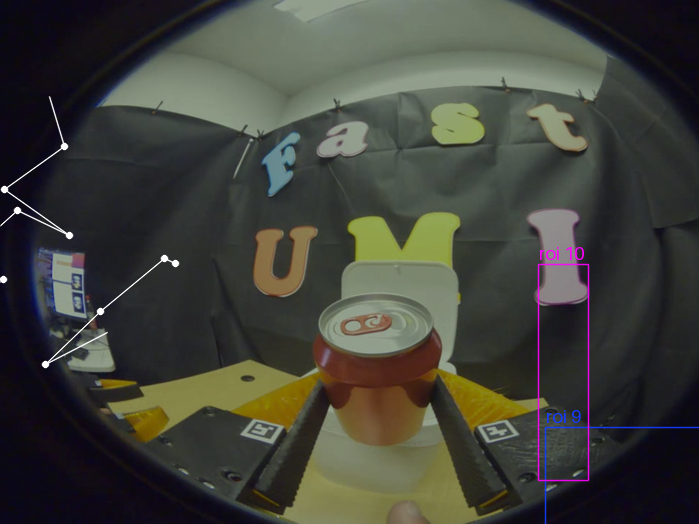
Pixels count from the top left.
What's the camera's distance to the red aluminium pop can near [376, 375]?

It's 0.086 metres away.

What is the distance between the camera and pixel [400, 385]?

Pixel [400, 385] sits about 0.086 metres away.

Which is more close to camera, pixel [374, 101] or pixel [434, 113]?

Pretty sure it's pixel [434, 113].

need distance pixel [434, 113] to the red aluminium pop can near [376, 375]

Roughly 1.003 metres.

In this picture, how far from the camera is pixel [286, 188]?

Approximately 0.979 metres.

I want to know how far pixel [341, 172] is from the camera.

Looks like 0.848 metres.

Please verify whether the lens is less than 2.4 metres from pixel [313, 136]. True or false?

True

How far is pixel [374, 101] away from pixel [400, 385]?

I'd say 1.196 metres.

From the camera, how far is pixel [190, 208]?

Maybe 0.948 metres.

